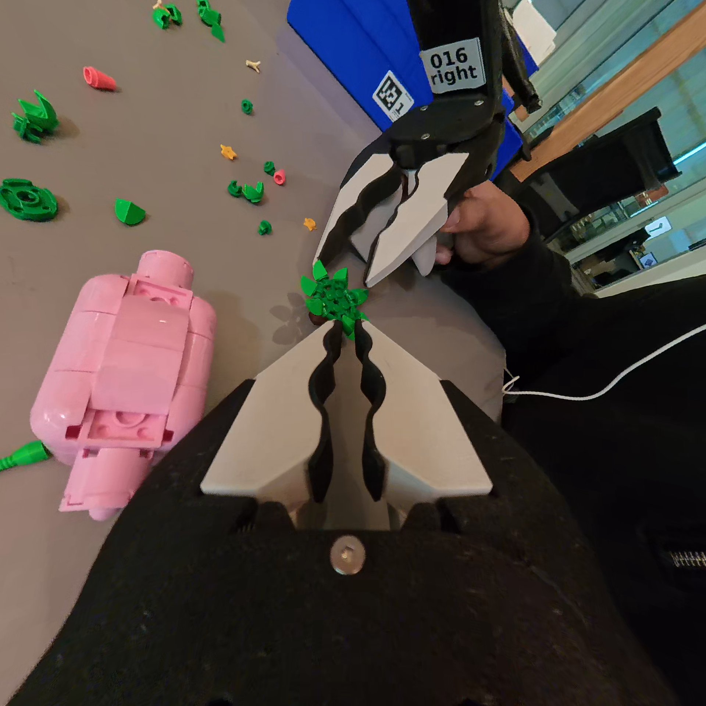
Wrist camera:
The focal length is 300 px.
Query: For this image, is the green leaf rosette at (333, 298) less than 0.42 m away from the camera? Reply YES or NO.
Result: YES.
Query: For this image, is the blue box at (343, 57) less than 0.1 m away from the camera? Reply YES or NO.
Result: NO.
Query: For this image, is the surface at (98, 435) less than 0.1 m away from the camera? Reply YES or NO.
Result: YES.
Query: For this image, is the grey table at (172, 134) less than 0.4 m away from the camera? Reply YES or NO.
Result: YES.
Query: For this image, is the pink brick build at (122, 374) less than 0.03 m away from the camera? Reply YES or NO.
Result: NO.
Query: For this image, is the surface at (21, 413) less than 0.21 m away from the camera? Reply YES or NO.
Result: YES.
